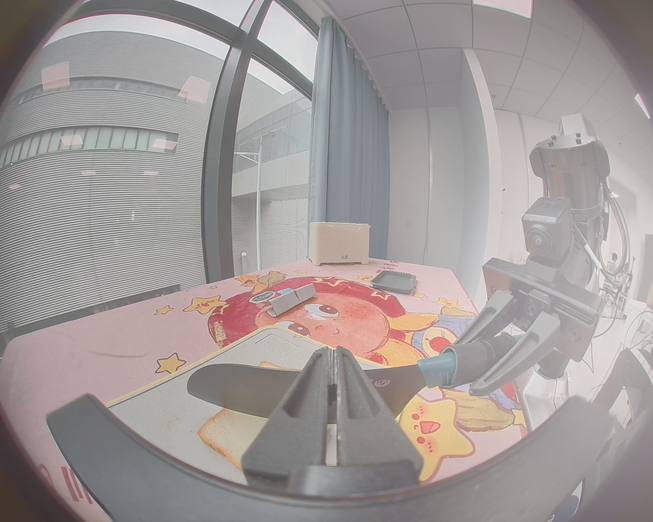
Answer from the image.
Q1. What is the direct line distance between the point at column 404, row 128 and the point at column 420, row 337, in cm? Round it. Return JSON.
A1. {"estimate_cm": 302}

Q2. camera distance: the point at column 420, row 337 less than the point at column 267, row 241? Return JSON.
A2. {"estimate": true}

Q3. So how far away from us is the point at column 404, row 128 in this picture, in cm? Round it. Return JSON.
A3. {"estimate_cm": 217}

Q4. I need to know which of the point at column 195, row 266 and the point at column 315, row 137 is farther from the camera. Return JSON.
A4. {"estimate": "point at column 315, row 137"}

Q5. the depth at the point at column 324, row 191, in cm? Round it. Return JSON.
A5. {"estimate_cm": 105}

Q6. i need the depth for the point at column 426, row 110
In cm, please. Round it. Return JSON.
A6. {"estimate_cm": 195}

